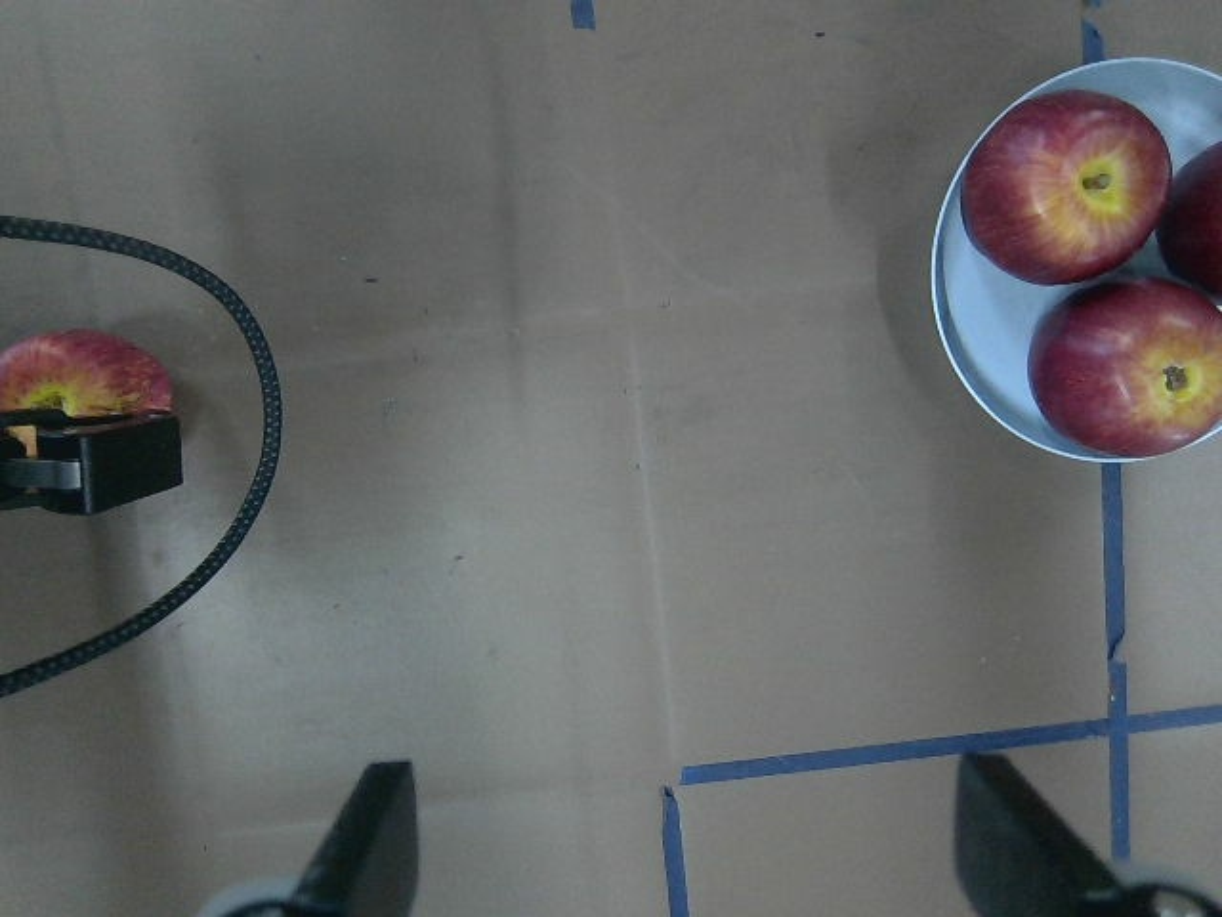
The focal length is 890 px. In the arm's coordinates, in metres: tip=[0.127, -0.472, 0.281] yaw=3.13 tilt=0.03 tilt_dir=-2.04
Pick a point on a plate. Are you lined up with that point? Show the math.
Plate: at (986, 310)
Spot straight below the gripper: (635, 536)
Offset right in the image ≈ 0.168 m
Offset up in the image ≈ 0.107 m
Image right, in the arm's axes = (cos(yaw), sin(yaw)) = (cos(3.13), sin(3.13)) = (-1.000, 0.012)
Image up, in the arm's axes = (-sin(yaw), cos(yaw)) = (-0.012, -1.000)
Move = offset right × image right + offset up × image up = 0.168 × (-1.000, 0.012) + 0.107 × (-0.012, -1.000) = (-0.169, -0.105) m
Goal = tip + move = (0.127, -0.472) + (-0.169, -0.105) = (-0.042, -0.577) m
Distance to move = √((-0.169)² + (-0.105)²) = 0.199 m
Lined up (within 0.02 m)? 0.199 ≥ 0.02, so no
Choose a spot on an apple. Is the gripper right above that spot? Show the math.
Apple: at (1066, 180)
Spot straight below the gripper: (635, 536)
Offset right in the image ≈ 0.171 m
Offset up in the image ≈ 0.152 m
Image right, in the arm's axes = (cos(yaw), sin(yaw)) = (cos(3.13), sin(3.13)) = (-1.000, 0.012)
Image up, in the arm's axes = (-sin(yaw), cos(yaw)) = (-0.012, -1.000)
Move = offset right × image right + offset up × image up = 0.171 × (-1.000, 0.012) + 0.152 × (-0.012, -1.000) = (-0.173, -0.150) m
Goal = tip + move = (0.127, -0.472) + (-0.173, -0.150) = (-0.046, -0.622) m
Distance to move = √((-0.173)² + (-0.150)²) = 0.229 m
Lined up (within 0.02 m)? 0.229 ≥ 0.02, so no
